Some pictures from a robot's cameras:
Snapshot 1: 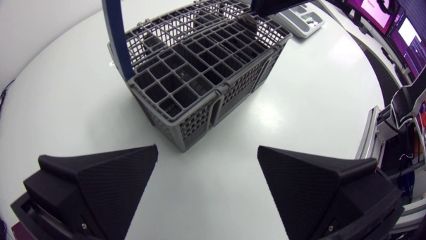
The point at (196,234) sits eighteen centimetres from the camera.
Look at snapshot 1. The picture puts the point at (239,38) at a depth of eighteen centimetres.
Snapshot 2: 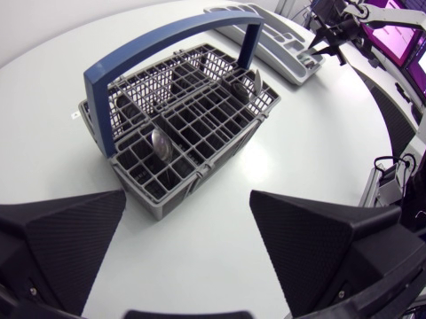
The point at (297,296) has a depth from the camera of six centimetres.
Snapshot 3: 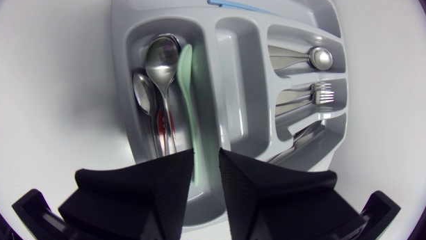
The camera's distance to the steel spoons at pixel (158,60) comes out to eleven centimetres.
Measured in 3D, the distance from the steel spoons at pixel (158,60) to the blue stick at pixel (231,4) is eleven centimetres.
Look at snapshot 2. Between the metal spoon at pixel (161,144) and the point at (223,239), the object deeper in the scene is the point at (223,239).
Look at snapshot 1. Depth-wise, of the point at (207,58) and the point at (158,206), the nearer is the point at (207,58).
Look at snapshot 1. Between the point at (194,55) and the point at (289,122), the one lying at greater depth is the point at (289,122).
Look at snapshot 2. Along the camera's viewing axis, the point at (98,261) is seven centimetres out.
